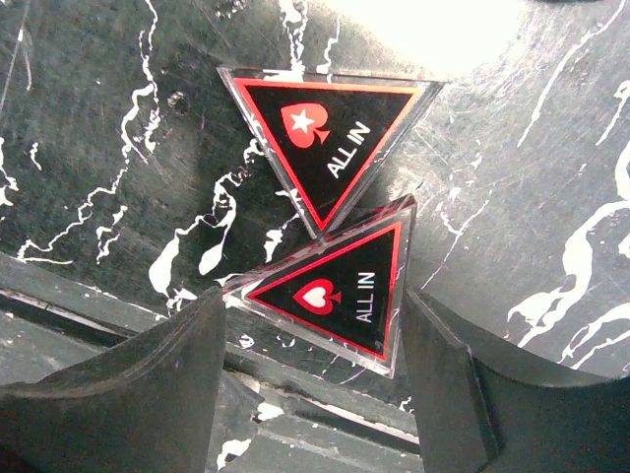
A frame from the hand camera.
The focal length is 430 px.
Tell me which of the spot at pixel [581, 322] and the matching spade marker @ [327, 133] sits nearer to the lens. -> the matching spade marker @ [327, 133]
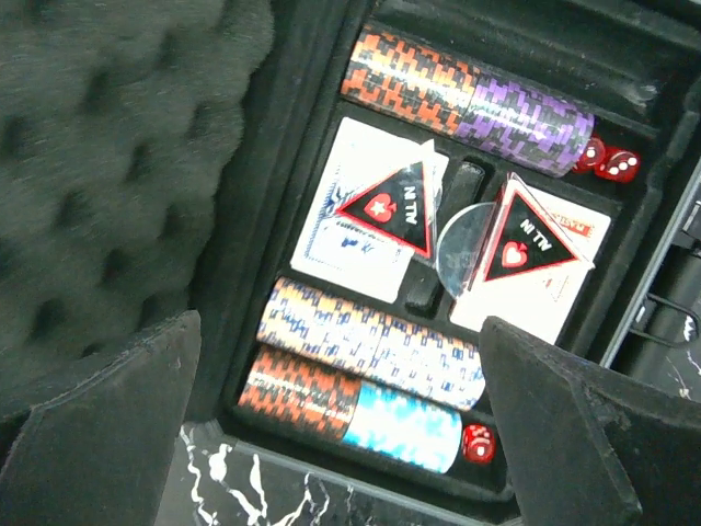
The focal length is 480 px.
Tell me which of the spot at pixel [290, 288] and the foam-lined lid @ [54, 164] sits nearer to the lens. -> the foam-lined lid @ [54, 164]
